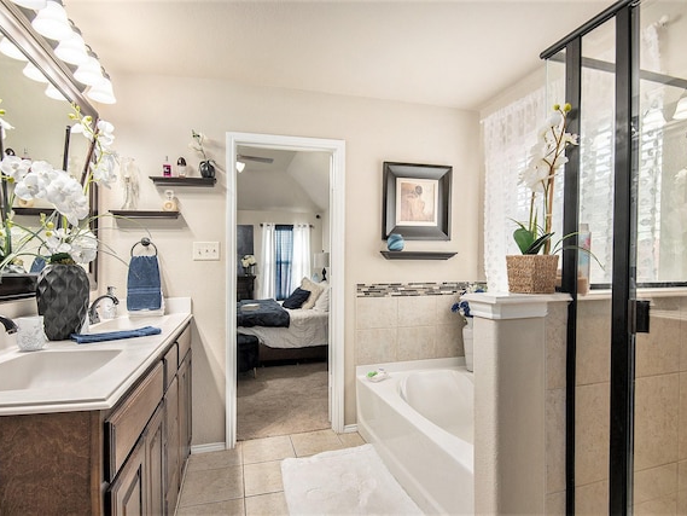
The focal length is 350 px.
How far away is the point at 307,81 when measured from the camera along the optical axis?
235 cm

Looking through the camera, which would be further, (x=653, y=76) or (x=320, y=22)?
(x=320, y=22)

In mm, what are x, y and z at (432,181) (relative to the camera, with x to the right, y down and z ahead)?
(690, -593, 2745)

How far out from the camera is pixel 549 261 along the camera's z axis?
1.26 m

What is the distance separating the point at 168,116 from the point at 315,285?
3.12 meters

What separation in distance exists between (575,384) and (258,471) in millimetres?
1752

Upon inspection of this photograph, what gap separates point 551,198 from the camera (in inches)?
50.2

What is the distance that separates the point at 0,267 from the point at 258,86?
181 cm

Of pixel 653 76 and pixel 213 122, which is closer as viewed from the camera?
pixel 653 76

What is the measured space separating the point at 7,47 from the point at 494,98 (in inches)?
109

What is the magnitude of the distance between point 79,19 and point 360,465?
2866mm

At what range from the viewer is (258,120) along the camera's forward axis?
2.38 meters

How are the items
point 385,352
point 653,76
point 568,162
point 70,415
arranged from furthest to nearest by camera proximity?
point 385,352 → point 568,162 → point 653,76 → point 70,415

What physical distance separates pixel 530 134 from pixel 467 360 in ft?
5.32

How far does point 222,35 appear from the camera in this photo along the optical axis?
6.13ft

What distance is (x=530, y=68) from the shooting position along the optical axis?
2230mm

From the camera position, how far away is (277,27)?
1807 millimetres

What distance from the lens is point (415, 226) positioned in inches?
106

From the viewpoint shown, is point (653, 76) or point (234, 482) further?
point (234, 482)

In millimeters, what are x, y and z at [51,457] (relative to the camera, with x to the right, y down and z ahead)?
(-641, 436, 741)

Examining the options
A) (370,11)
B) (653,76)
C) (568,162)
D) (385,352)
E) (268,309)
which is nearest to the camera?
(653,76)

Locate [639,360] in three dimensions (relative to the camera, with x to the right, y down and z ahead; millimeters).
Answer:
(902, 314, 1100)

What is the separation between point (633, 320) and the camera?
1.09 meters
